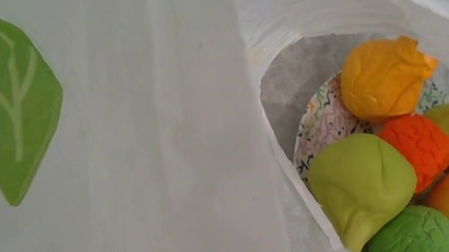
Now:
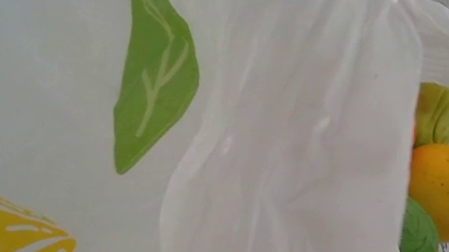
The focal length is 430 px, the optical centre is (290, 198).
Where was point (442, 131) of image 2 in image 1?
out of view
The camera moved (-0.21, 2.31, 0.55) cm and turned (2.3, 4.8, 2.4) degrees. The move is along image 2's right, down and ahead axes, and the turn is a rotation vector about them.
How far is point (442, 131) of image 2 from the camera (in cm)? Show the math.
Match in image 1: out of view, so can't triangulate
Depth ≈ 36.0 cm
